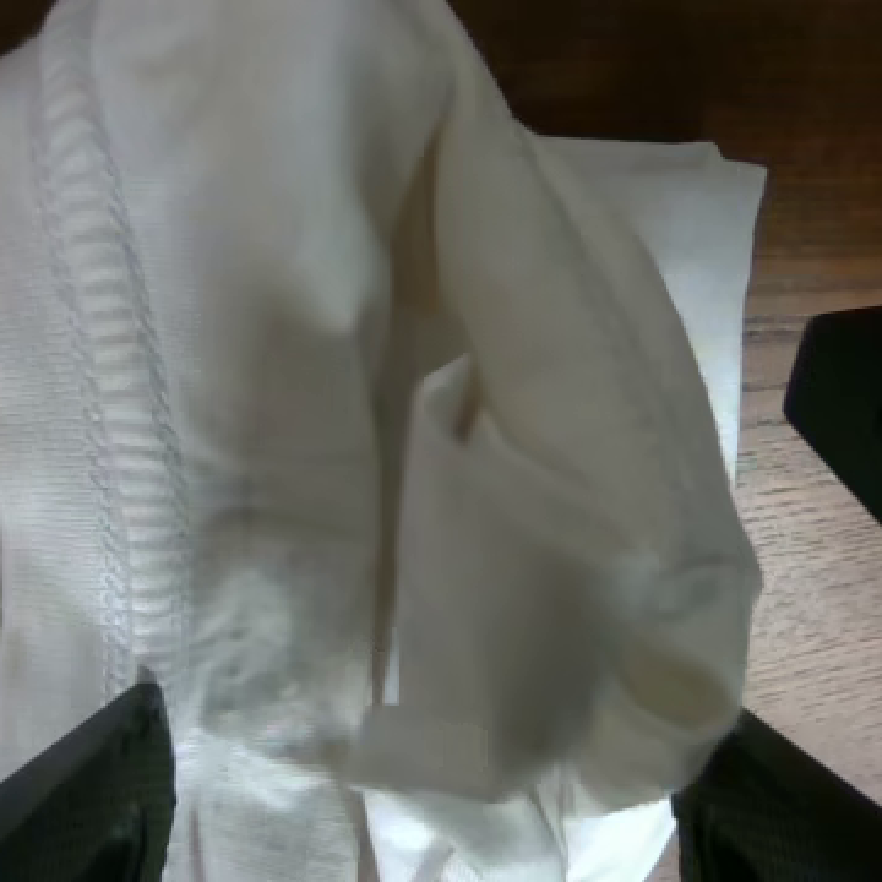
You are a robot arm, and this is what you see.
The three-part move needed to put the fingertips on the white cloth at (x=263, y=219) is 20 millimetres to the left, 54 millimetres up and 30 millimetres forward.
